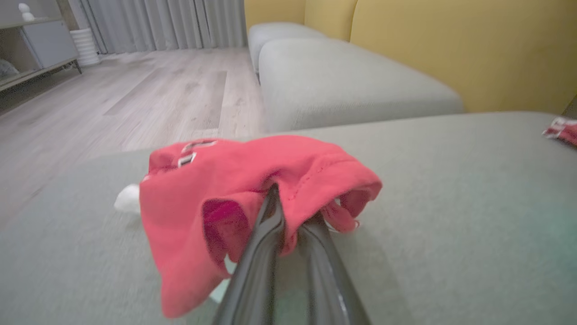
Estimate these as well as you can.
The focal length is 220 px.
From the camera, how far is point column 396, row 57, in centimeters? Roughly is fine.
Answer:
That's 101 centimeters.
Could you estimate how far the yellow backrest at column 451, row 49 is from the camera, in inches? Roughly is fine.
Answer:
Approximately 29 inches.
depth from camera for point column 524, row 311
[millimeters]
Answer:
Roughly 152 millimeters from the viewpoint.
